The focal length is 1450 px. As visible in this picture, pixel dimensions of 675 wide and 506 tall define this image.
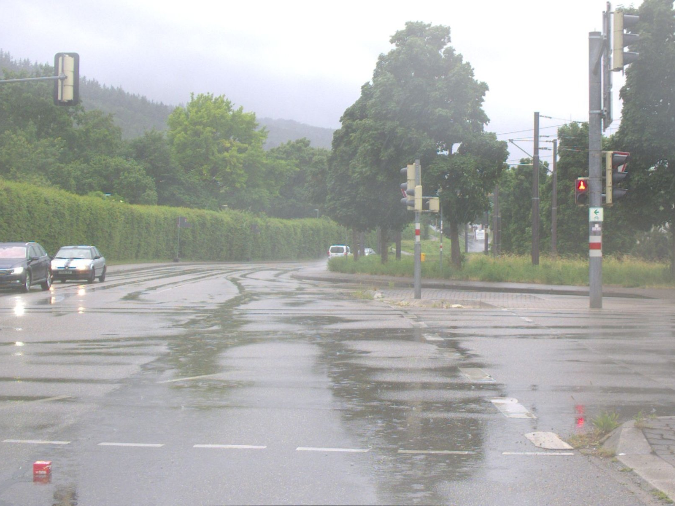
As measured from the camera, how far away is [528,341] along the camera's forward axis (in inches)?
825

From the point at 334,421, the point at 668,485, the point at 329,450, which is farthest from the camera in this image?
the point at 334,421

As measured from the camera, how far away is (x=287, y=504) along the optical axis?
8.08 meters

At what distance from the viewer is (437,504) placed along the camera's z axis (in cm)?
811

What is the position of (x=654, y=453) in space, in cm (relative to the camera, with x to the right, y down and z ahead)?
(214, 135, 977)

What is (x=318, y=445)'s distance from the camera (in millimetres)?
10450

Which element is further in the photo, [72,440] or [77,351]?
[77,351]

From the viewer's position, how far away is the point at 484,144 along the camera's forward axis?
55033mm

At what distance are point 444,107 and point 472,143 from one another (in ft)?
13.5

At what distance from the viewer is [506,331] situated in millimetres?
22918

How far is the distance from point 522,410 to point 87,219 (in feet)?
227

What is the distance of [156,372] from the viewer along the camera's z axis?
1552 centimetres

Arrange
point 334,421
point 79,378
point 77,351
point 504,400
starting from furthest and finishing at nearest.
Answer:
point 77,351 > point 79,378 > point 504,400 > point 334,421

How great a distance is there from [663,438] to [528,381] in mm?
4968

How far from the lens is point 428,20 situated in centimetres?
5449

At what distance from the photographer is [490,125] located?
178ft

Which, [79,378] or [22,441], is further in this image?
[79,378]

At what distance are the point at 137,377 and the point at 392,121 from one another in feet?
127

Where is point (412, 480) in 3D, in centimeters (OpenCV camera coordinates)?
(46, 139, 892)

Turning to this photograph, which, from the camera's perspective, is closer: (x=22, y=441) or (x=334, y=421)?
(x=22, y=441)

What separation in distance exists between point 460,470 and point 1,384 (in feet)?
20.9

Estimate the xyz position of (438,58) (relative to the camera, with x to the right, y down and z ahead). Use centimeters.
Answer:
(369, -704, 5263)

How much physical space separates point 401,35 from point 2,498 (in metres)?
47.6
